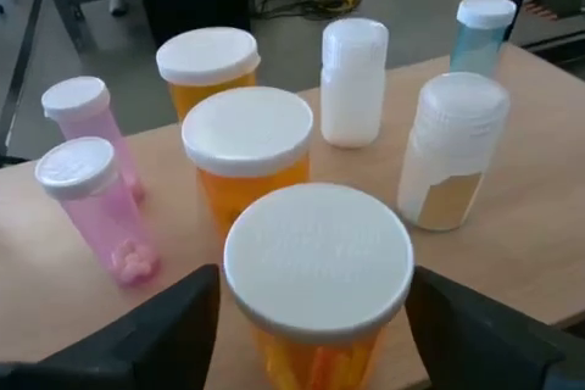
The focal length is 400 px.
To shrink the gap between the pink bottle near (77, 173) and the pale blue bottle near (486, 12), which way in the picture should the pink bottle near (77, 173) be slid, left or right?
right

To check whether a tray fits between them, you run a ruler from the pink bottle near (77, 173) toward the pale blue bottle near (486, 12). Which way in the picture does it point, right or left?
right

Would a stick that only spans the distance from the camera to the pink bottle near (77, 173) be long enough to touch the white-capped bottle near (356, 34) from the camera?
no

